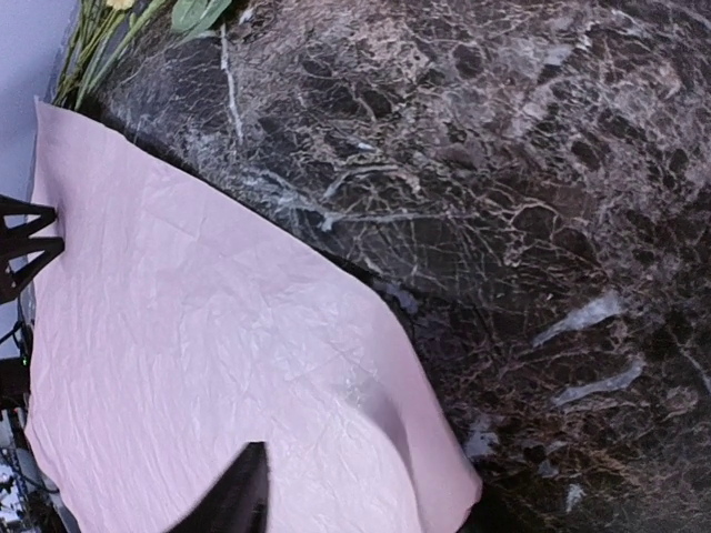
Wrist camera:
[request] Camera-to-point (640, 172) range?
[a] 2.6 in
[b] 3.6 in
[c] 1.3 in
[d] 1.8 in
[reply] [a] 2.6 in
[request] Work out which of point (669, 259) and point (290, 133) is closer to the camera.
[a] point (290, 133)
[b] point (669, 259)
[reply] [b] point (669, 259)
[request] Has point (517, 504) got more than 5 in of space between it and the camera?
[a] Yes
[b] No
[reply] [b] No
[request] need distance point (562, 174) to point (640, 172)
(Unit: inches)
[reply] 0.7 in.
[request] How far would I have to move to get from point (290, 133) to point (416, 154) in a straight line?
[a] 1.9 in
[b] 0.9 in
[reply] [a] 1.9 in
